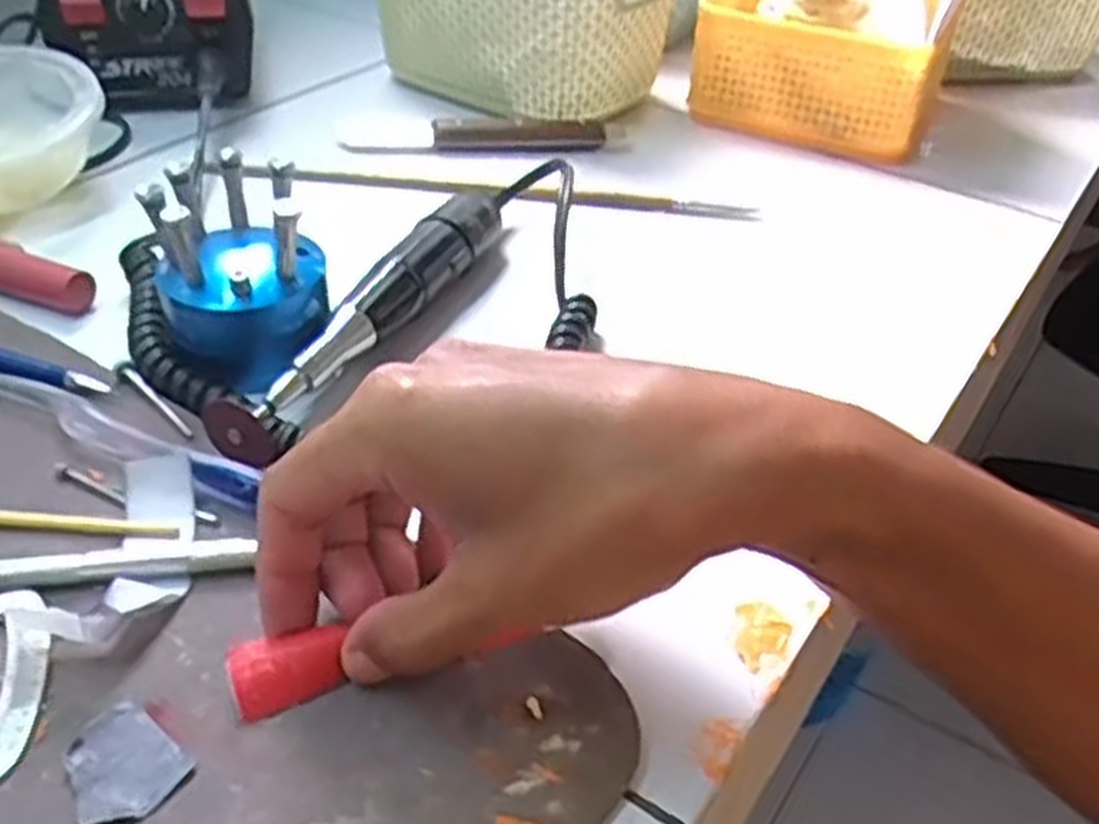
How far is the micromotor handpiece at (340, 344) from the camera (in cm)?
39.0
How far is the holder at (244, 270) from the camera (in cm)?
37.5
